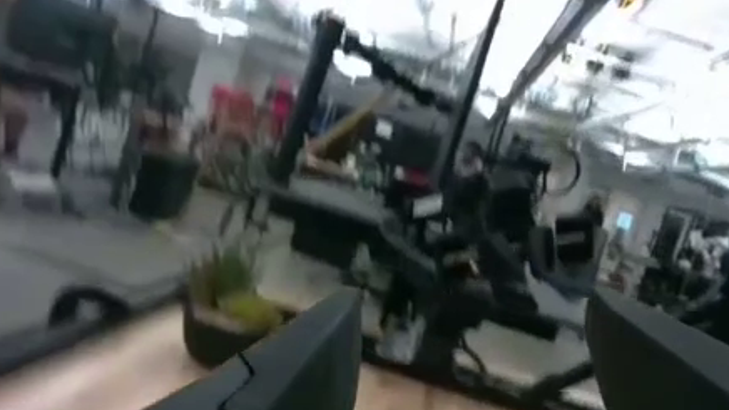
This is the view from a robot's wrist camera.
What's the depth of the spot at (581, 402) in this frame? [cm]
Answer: 68.9cm
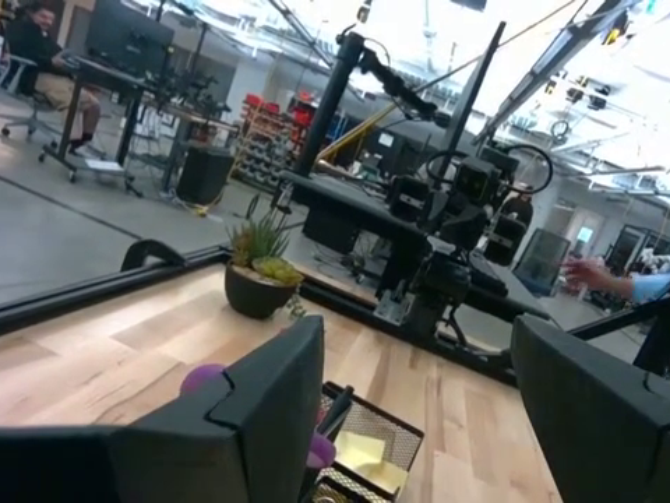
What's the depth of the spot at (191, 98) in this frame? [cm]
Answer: 380.3cm
